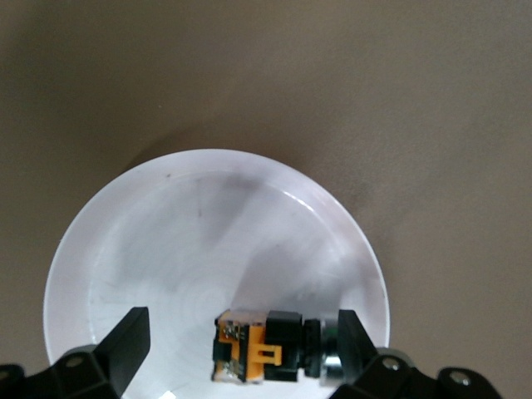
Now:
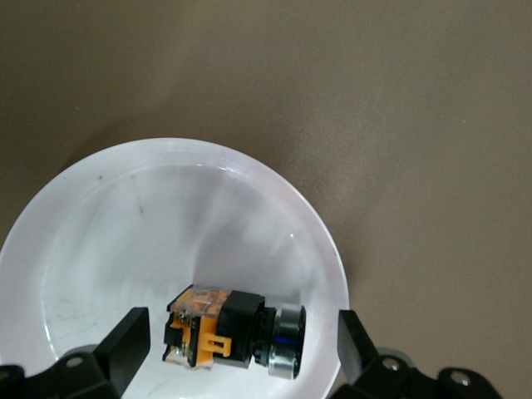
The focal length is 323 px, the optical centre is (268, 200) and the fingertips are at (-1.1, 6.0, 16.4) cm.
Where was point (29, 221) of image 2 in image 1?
[97, 205]
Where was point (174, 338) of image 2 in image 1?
[223, 354]
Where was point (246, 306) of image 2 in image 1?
[289, 316]
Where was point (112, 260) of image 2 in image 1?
[163, 256]
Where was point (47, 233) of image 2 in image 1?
[110, 218]
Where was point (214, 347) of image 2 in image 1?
[264, 358]
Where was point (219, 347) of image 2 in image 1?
[270, 357]
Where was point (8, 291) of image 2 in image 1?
[65, 266]
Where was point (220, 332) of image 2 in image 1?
[269, 340]
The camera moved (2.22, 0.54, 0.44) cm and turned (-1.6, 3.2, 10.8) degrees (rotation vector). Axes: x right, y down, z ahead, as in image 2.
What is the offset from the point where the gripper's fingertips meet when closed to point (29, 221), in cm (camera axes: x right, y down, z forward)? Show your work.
Match in image 1: (97, 205)
Lens distortion: small
Corrected for the turn = (97, 205) rotated by (1.6, -3.2, -10.8) degrees = (77, 231)
Disparity in x = 77 - 29 = 48 px
Pixels from centre = 77 - 268 = -191 px
Depth = (focal length * move right - pixels from centre * move ahead) / disparity = (323 * 2.22 - (-191) * 0.44) / 48 = (717.06 - (-84.04)) / 48 = 801.1 / 48 = 16.7 cm
Right of the camera = (x - centre x) * depth / focal length = (29 - 268) * 16.7 / 323 = -12.4 cm
Down from the camera = (y - centre y) * depth / focal length = (221 - 200) * 16.7 / 323 = 1.1 cm
Offset = (right, down, depth) - fingertips = (-12.4, 1.1, 16.7) - (-1.1, 6.0, 16.4) = (-11.3, -4.9, 0.3) cm
Between the fingers? no
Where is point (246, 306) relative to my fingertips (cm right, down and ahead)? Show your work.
Match in image 1: (289, 316)
Lens distortion: small
Corrected for the turn = (289, 316) rotated by (1.6, -3.2, -10.8) degrees = (291, 301)
Disparity in x = 291 - 246 = 45 px
Pixels from centre = 291 - 268 = 23 px
Depth = (focal length * move right - pixels from centre * move ahead) / disparity = (323 * 2.22 - 23 * 0.44) / 45 = (717.06 - 10.12) / 45 = 706.94 / 45 = 15.7 cm
Right of the camera = (x - centre x) * depth / focal length = (246 - 268) * 15.7 / 323 = -1.1 cm
Down from the camera = (y - centre y) * depth / focal length = (306 - 200) * 15.7 / 323 = 5.2 cm
Offset = (right, down, depth) - fingertips = (-1.1, 5.2, 15.7) - (-1.1, 6.0, 16.4) = (0.0, -0.8, -0.7) cm
Between the fingers? yes
